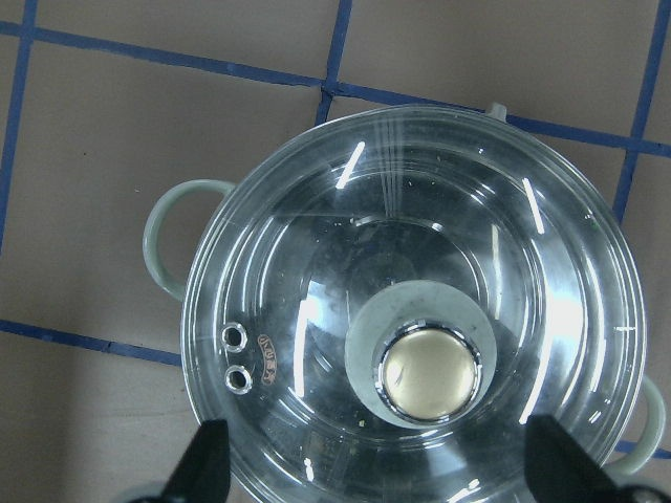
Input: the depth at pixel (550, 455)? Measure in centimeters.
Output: 12.8 centimeters, roughly.
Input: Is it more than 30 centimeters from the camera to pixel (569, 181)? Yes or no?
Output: no
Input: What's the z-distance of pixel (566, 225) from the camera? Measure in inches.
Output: About 10.1 inches.
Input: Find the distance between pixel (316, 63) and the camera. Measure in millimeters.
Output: Maybe 376 millimeters.
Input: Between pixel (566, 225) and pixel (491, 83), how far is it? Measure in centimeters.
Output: My estimate is 16.5 centimeters.
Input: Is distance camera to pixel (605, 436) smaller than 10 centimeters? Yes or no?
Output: no
